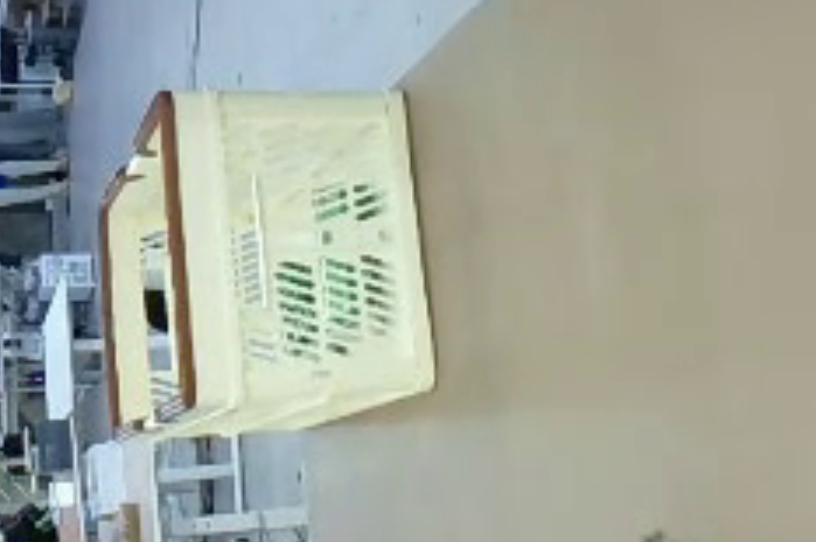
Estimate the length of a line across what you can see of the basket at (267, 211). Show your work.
Actual size ≈ 23.1 cm
Opposite edges: (257, 95), (272, 427)
Size in the image = √((272 - 257)² + (427 - 95)²) = 332 px
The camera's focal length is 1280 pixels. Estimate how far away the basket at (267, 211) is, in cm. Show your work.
Depth = focal length · actual size / size in the image = 1280 · 23.1 / 332 = 89.1 cm
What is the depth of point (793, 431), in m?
0.54
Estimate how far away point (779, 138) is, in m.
0.54
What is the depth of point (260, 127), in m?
0.88
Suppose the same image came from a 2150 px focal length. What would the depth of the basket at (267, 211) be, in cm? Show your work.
Depth = focal length · actual size / size in the image = 2150 · 23.1 / 332 = 149.6 cm
